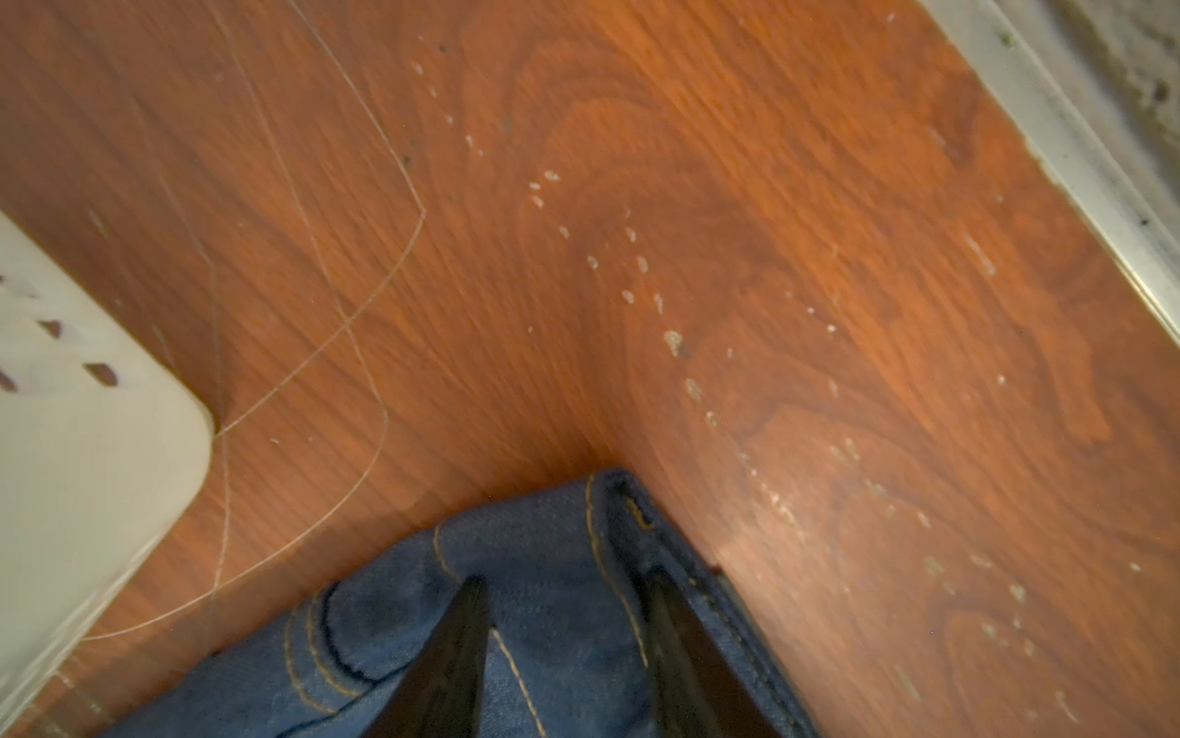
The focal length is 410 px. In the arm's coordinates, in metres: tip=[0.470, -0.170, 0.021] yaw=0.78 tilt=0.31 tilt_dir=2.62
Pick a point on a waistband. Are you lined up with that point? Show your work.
Waistband: at (556, 531)
Going straight down, the gripper lands at: (563, 597)
Gap right in the image ≈ -0.002 m
Gap up in the image ≈ 0.017 m
Image right, in the arm's axes = (cos(yaw), sin(yaw)) = (cos(0.78), sin(0.78)) = (0.711, 0.703)
Image up, in the arm's axes = (-sin(yaw), cos(yaw)) = (-0.703, 0.711)
Move = gap right · image right + gap up · image up = -0.002 · (0.711, 0.703) + 0.017 · (-0.703, 0.711) = (-0.013, 0.011) m
Goal = tip + move = (0.470, -0.170) + (-0.013, 0.011) = (0.457, -0.159) m
Length of the move = √((-0.013)² + 0.011²) = 0.017 m
Lined up (within 0.02 m)? 0.017 < 0.02, so yes
